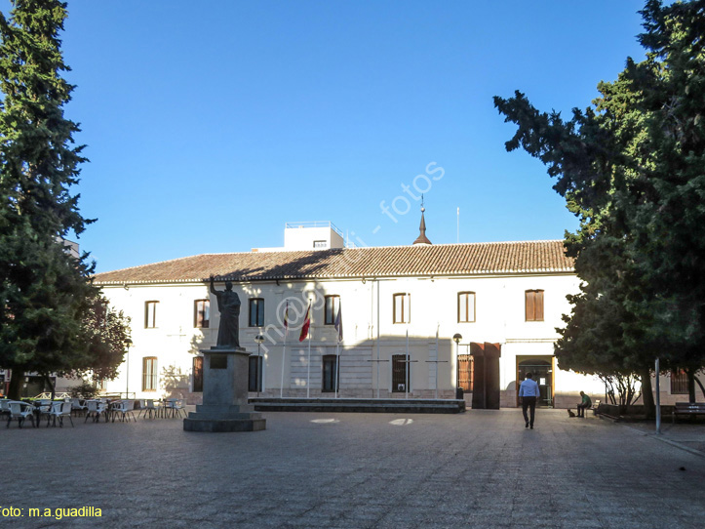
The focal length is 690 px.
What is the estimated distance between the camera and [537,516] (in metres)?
6.27

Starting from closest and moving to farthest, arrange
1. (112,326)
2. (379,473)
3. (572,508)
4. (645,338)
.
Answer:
1. (572,508)
2. (379,473)
3. (645,338)
4. (112,326)

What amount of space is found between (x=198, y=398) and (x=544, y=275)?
1995cm

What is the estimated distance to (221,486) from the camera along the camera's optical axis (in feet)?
25.6

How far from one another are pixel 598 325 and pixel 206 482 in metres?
16.7

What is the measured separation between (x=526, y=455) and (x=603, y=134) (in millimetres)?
5491

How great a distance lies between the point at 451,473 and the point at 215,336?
31643 millimetres

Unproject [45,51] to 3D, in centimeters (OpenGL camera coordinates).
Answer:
(-1133, 786, -2544)

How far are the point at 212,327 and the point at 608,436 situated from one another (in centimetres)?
2726

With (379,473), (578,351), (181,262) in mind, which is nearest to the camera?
(379,473)

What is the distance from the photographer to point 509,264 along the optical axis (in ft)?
118

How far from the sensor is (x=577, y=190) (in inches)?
388

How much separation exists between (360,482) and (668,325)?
459cm

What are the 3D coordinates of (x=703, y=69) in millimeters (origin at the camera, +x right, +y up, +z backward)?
(4543, 2517, -8962)

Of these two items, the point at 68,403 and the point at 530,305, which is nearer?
the point at 68,403

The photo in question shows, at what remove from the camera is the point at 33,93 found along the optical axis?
82.5ft

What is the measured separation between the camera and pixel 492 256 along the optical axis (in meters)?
37.4

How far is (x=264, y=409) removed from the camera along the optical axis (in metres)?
30.6

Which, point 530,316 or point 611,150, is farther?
point 530,316

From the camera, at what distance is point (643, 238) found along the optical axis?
32.0ft

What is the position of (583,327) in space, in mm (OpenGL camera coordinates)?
(8086, -2202, -24216)

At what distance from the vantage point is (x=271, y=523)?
19.1 feet

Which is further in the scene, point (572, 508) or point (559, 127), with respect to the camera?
point (559, 127)
